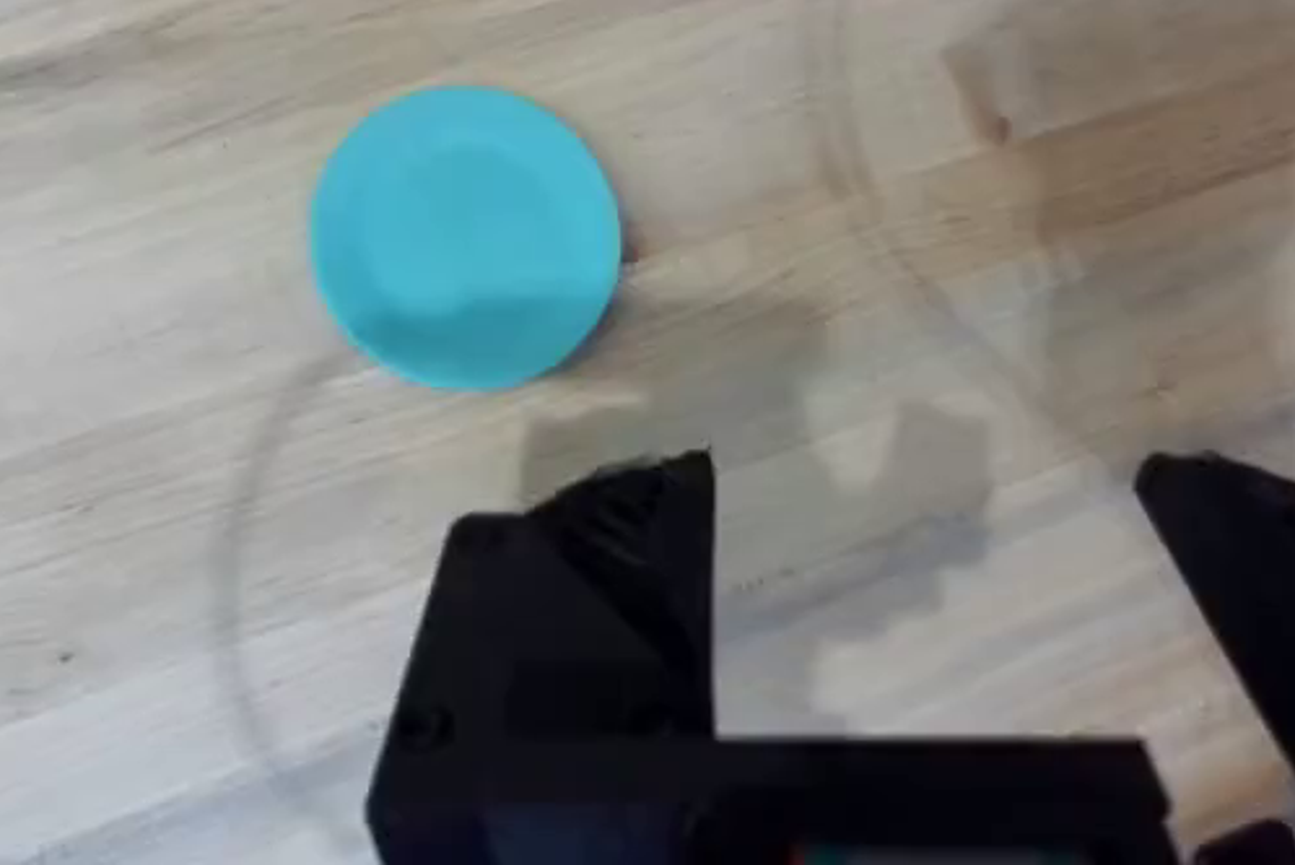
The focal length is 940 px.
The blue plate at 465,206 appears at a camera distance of 14.3 in.
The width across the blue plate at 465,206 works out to 4.5 in.
